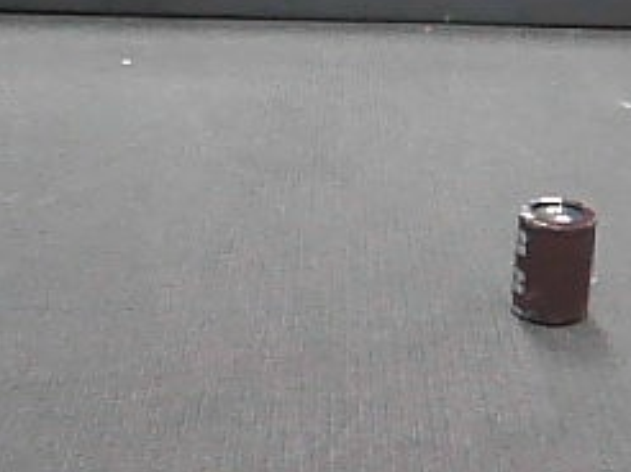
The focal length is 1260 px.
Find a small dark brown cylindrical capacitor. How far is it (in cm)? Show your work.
Location: (557, 262)
Edges: (515, 258), (592, 266)
Apparent span = sqrt((592 - 515)**2 + (266 - 258)**2) = 77 px
True span ~ 3.2 cm
Distance from the camera = focal length * true span / apparent span = 1260 * 3.2 / 77 = 52.4 cm
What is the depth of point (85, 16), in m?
0.921
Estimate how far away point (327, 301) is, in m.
0.522
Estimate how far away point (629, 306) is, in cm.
52.5
